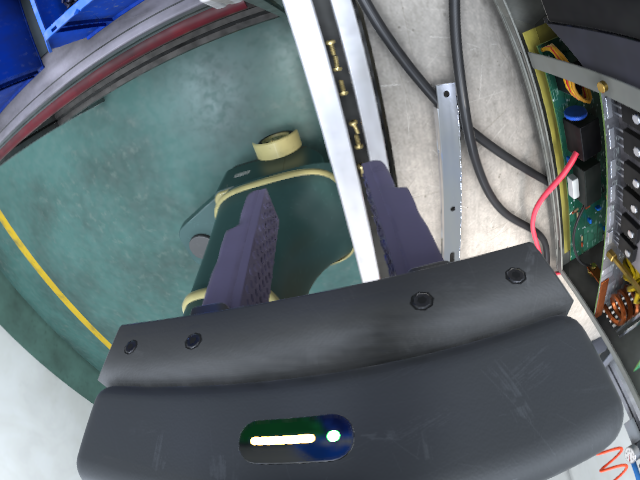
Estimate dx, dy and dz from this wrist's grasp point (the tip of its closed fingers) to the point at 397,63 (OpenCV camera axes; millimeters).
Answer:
(55, -101, 43)

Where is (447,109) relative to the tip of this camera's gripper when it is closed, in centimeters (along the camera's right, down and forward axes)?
(9.3, -7.2, 5.4)

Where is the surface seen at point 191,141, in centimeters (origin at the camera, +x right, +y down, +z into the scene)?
(-45.8, -35.1, 103.3)

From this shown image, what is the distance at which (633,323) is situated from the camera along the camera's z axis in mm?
202

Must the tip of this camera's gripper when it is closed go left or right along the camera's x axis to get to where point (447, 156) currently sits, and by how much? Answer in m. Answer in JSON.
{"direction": "right", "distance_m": 0.100}

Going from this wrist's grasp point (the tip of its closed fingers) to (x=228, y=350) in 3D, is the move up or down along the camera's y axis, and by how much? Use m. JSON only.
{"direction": "down", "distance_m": 0.046}

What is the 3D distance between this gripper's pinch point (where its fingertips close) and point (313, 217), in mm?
686

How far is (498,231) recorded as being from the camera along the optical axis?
11.28 inches

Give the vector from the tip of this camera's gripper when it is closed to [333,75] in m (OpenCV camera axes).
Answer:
(0.010, -0.090, 0.047)

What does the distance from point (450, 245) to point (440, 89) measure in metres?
0.147

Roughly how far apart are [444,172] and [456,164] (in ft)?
0.039

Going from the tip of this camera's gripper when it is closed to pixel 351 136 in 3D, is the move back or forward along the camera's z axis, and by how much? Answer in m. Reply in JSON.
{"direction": "forward", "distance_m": 0.082}

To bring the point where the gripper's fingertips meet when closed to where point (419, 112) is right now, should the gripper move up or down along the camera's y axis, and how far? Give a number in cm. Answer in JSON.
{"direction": "up", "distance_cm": 7.3}

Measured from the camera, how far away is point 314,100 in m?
0.208

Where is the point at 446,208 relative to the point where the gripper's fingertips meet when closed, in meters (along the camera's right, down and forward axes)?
(0.110, -0.004, 0.107)

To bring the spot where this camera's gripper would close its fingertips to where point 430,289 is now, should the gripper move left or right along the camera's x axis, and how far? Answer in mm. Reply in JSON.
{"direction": "right", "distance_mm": 23}

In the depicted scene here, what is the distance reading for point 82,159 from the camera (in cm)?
103.0

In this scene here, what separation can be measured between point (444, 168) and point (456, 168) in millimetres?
11

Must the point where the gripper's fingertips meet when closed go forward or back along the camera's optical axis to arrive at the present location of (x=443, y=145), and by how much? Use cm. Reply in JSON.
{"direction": "forward", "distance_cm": 7.1}

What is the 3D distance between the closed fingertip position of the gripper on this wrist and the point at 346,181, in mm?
102
